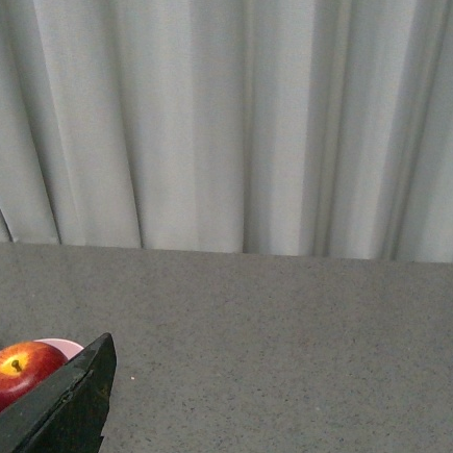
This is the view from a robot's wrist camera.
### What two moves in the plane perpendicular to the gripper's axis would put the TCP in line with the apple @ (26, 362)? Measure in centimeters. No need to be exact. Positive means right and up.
(-20, -20)

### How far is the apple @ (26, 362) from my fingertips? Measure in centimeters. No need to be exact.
35

